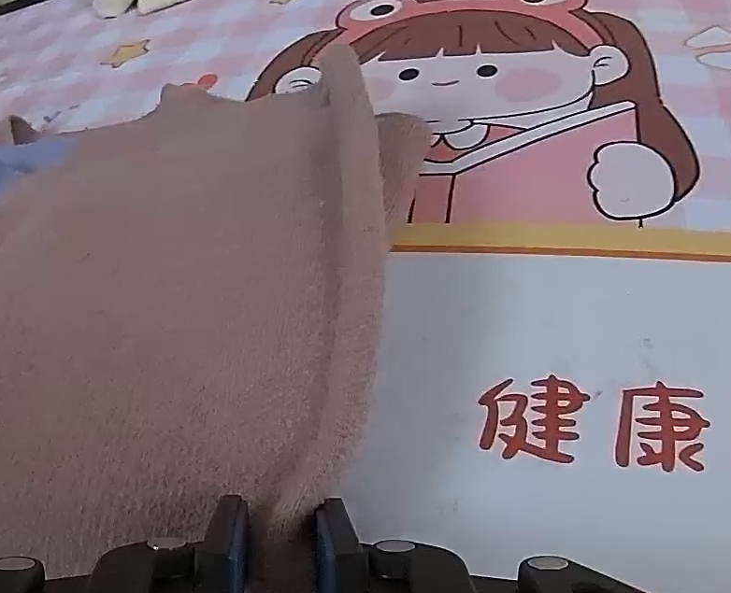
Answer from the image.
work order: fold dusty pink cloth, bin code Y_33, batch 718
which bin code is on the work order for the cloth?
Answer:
Y_33
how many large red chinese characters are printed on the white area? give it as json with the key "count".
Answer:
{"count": 2}
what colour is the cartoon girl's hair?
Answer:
brown
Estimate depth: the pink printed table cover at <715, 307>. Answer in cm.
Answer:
19.6
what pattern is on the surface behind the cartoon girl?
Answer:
pink and white checks
